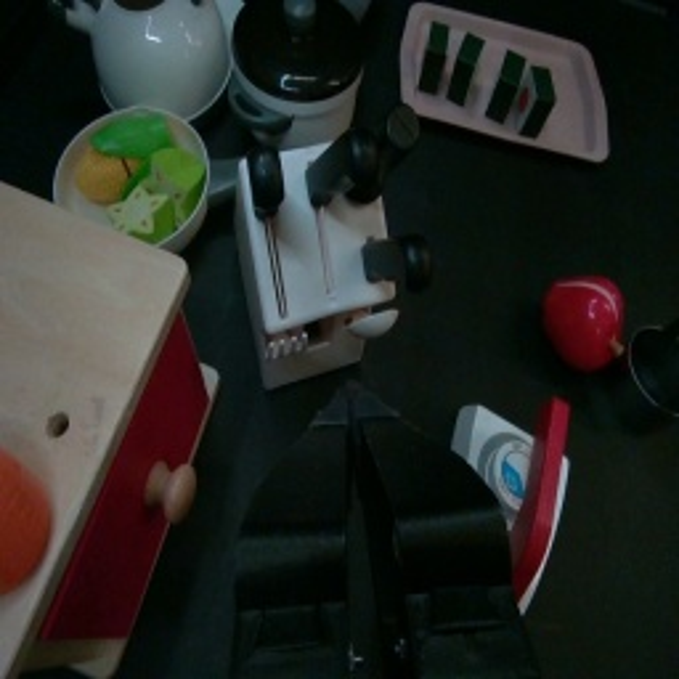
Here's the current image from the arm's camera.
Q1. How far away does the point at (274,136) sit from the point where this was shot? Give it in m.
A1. Its depth is about 0.38 metres.

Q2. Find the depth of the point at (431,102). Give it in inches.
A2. The camera is 18 inches from the point at (431,102).

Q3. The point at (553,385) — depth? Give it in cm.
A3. It's about 36 centimetres away.

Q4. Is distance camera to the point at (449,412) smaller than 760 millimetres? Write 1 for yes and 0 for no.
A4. 1

